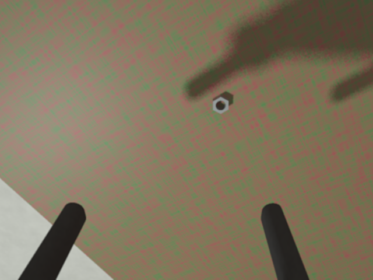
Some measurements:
(1) Is the surface at (343, 183) nearer to the camera than the surface at (144, 50), or the other way round?
Solution: The surface at (144, 50).
(2) The nut at (223, 108) is how far from the camera in centimetres? Write numbers in words.
Solution: Twenty-three centimetres.
(3) Estimate depth: the surface at (190, 82). (Unit: centimetres) Write numbers in words.
Solution: Twenty-three centimetres.
(4) does the surface at (174, 28) sit closer to the lens than the surface at (86, 175) does
Solution: Yes.
